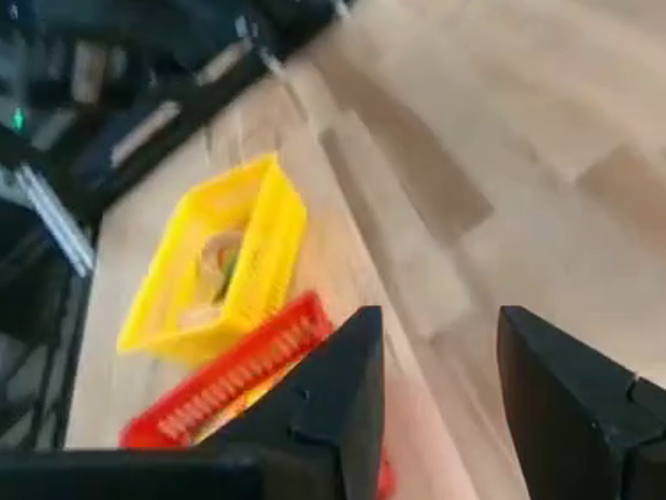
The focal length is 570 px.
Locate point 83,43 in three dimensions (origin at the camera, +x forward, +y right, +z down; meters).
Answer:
(0.255, -0.105, -0.088)

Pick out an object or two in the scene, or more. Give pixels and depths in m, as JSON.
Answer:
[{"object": "yellow basket", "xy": [218, 255], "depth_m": 0.497}]

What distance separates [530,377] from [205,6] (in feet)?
0.742

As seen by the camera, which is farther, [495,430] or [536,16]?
[536,16]

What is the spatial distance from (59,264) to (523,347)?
86.6 centimetres

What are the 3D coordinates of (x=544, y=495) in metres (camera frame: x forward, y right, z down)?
(0.081, 0.031, 0.035)

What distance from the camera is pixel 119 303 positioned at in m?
0.614

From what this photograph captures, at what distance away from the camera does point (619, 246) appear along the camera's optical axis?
27.8 centimetres

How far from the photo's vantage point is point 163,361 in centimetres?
49.2

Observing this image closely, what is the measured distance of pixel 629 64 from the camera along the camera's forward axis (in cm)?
34.3

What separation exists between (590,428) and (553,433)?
0.012m

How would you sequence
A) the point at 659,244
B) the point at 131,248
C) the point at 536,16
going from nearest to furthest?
the point at 659,244
the point at 536,16
the point at 131,248

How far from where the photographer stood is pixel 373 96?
529 millimetres

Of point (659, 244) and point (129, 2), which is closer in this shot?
point (129, 2)

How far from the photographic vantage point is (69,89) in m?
0.276

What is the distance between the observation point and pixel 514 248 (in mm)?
321

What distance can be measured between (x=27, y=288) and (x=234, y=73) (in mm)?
429

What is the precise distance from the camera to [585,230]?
0.971ft
